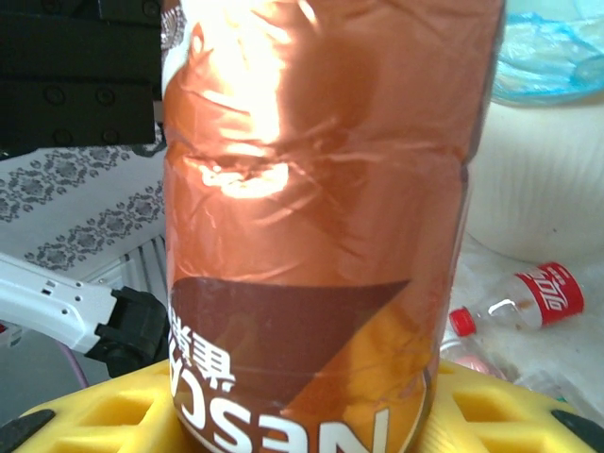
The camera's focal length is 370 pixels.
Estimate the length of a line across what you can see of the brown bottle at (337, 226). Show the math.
True size ~ 4.9 cm
Endpoints: (166, 226), (461, 226)
Apparent size = 461 - 166 = 295 px
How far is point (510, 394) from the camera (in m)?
0.07
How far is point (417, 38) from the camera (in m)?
0.05
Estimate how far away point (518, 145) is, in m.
0.35
